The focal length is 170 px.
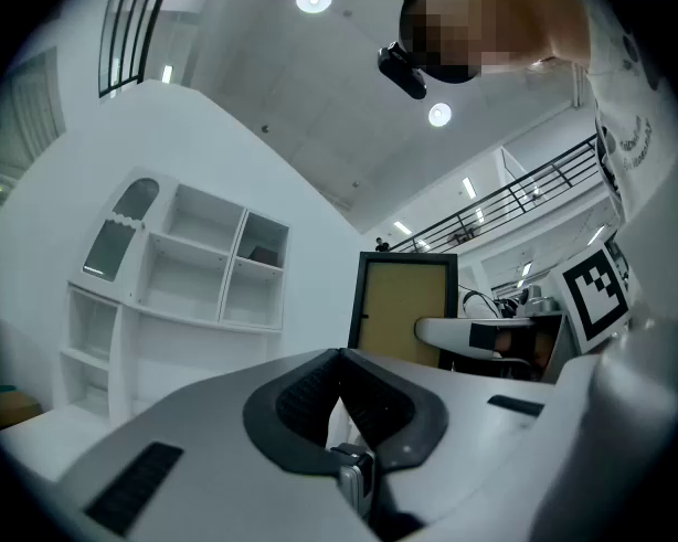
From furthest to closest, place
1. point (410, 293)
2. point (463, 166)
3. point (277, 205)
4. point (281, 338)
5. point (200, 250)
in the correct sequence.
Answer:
point (463, 166)
point (277, 205)
point (281, 338)
point (200, 250)
point (410, 293)

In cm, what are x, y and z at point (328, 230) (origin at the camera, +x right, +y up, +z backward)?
(-11.4, 44.5, -177.7)

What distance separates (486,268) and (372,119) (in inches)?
138.87

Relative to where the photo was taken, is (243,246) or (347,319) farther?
(347,319)

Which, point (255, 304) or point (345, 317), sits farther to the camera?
point (345, 317)

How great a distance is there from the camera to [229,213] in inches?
35.04

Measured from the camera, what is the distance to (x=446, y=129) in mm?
2039

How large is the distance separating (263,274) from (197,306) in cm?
42.5

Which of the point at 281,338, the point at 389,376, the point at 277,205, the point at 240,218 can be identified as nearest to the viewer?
the point at 389,376

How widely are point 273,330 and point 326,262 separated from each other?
904 mm

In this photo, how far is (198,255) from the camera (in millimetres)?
708

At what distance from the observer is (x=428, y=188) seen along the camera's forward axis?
3.313 metres

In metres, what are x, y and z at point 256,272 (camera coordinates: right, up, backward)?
(-0.475, -0.007, -0.907)

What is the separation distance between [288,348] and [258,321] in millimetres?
263

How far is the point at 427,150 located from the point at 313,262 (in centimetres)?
307.5

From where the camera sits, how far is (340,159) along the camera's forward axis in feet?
9.948

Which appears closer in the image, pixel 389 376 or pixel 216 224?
pixel 389 376

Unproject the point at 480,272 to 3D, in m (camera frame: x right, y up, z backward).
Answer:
(2.846, -0.026, -2.754)

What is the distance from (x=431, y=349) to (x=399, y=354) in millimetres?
33

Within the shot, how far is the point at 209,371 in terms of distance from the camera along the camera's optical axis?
2.207ft

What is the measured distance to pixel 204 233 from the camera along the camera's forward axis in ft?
2.902

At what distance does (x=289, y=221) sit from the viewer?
4.706ft

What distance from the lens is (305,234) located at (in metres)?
1.513
